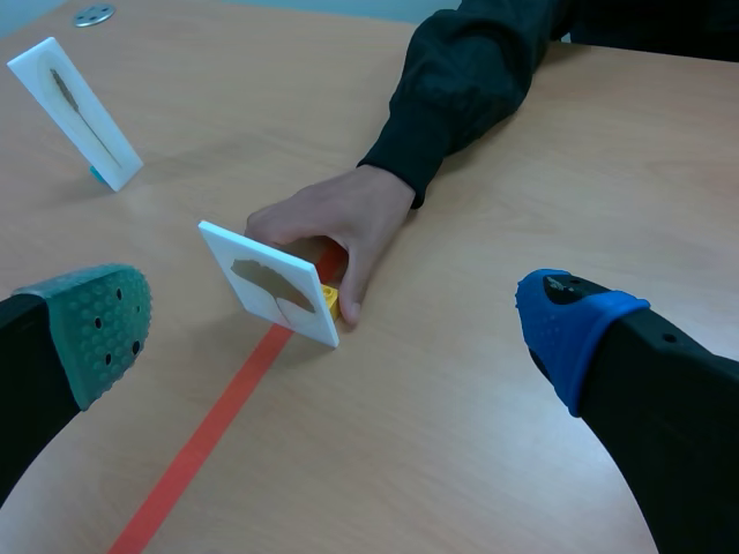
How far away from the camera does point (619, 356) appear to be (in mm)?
81

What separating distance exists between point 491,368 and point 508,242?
0.384 ft

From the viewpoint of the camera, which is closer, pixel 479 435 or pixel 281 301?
pixel 479 435

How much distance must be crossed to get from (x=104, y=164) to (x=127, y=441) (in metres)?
0.30

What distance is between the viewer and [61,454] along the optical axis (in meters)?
0.33

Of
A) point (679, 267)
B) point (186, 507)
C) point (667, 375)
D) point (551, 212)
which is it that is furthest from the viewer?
point (551, 212)

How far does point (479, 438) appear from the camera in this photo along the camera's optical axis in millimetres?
299

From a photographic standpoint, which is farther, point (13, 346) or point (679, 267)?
point (679, 267)

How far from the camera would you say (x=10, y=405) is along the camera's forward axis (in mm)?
78

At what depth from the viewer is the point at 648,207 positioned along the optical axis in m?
0.39

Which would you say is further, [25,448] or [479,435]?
[479,435]

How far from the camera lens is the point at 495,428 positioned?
301mm

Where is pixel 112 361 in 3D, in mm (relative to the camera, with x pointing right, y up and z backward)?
(-59, -19, -100)

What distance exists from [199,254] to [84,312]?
0.35m

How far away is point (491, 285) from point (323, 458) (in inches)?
7.20

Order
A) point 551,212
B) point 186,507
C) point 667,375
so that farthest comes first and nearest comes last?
point 551,212
point 186,507
point 667,375

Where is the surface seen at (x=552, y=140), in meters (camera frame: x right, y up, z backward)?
(0.177, 0.136, -0.452)

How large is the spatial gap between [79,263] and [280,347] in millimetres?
243

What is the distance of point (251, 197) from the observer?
0.46 meters

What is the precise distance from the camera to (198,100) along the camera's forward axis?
583 millimetres

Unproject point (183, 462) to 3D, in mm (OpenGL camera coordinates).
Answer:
(-136, -132, -315)

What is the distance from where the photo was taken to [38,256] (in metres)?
0.46

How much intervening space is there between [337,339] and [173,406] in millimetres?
134
